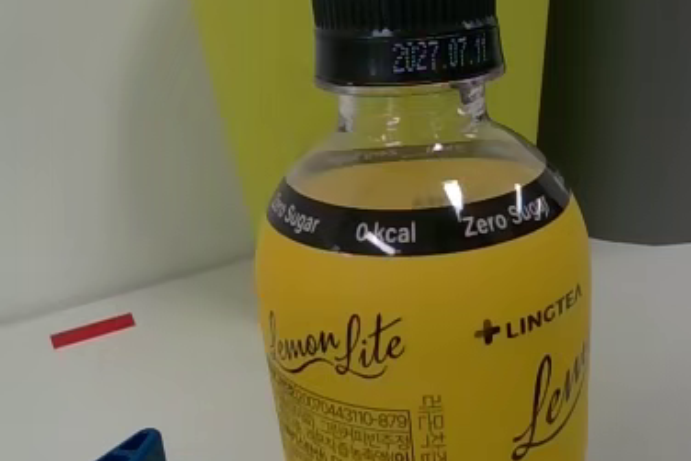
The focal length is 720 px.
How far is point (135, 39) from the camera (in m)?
0.425
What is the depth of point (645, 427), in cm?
31.9
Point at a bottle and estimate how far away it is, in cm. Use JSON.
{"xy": [425, 436], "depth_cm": 11.7}
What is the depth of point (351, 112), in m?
0.116
